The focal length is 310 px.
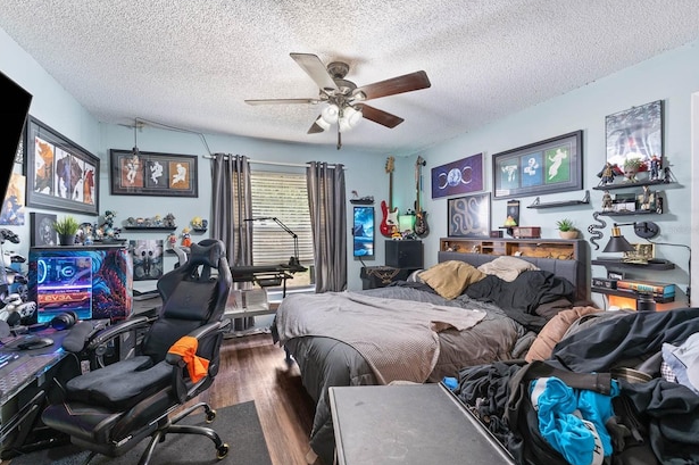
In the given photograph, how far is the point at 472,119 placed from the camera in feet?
11.5

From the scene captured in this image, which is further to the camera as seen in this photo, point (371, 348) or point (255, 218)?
point (255, 218)

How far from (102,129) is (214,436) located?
3.53 metres

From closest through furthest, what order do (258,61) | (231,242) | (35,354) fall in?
1. (35,354)
2. (258,61)
3. (231,242)

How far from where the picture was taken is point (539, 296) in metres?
2.61

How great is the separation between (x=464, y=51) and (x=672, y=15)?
113 centimetres

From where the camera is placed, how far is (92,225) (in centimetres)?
324

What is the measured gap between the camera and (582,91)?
107 inches

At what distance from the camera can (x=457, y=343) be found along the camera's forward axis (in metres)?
2.13

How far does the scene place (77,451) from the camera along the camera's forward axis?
1874mm

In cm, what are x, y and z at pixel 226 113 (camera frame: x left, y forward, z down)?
(129, 320, -125)

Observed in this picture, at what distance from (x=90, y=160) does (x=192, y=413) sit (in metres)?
2.75

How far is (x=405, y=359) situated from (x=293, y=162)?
10.7 feet

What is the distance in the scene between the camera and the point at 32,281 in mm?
1966

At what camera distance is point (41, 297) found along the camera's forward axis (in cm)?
197

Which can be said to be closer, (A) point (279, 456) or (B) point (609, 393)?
(B) point (609, 393)

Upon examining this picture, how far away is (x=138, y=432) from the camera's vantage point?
152 centimetres

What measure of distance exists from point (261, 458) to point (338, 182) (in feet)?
11.2

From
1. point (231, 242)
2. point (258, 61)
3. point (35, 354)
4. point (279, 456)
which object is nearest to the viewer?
point (35, 354)

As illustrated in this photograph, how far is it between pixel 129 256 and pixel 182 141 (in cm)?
199

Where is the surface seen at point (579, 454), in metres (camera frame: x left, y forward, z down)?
(-0.68, 0.94, 0.66)

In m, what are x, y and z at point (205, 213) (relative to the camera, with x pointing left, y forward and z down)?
(1.85, 3.92, -0.25)
